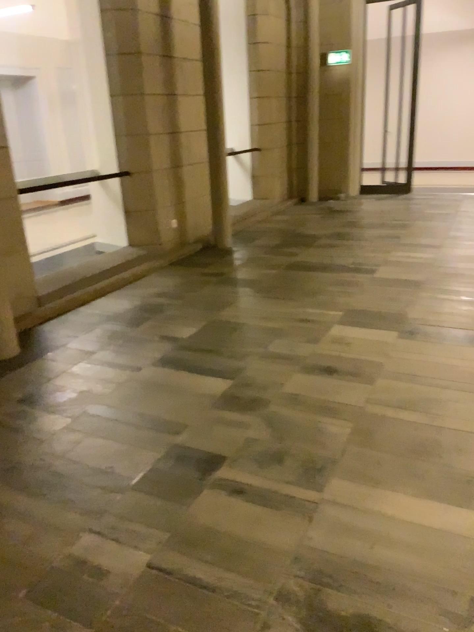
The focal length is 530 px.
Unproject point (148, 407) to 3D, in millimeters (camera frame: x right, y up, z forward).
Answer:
(-471, -527, 2830)

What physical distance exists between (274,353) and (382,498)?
1.45 m

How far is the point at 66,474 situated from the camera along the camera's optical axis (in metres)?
2.31

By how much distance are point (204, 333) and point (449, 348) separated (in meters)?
1.63

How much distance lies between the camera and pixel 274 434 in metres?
2.54

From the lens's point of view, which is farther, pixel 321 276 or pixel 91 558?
pixel 321 276

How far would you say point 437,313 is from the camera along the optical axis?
12.9ft

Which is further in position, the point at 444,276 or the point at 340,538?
the point at 444,276

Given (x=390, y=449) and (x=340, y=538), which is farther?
(x=390, y=449)

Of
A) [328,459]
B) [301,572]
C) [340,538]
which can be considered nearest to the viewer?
[301,572]

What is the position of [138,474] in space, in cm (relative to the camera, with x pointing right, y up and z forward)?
(-42, -72, 230)

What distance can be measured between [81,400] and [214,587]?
4.89ft

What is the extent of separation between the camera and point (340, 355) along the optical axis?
10.9 feet

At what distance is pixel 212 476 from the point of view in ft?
7.42

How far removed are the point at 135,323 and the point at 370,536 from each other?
255 cm

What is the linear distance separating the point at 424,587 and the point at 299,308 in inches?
103

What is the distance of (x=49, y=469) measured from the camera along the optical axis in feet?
7.68

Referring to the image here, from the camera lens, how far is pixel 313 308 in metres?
4.13

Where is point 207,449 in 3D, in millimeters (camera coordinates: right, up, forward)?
(-133, -652, 2453)

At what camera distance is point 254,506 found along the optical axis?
6.81ft

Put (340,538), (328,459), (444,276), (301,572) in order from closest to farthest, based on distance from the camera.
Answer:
(301,572) → (340,538) → (328,459) → (444,276)

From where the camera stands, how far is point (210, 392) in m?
2.96

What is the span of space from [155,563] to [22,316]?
9.29 ft
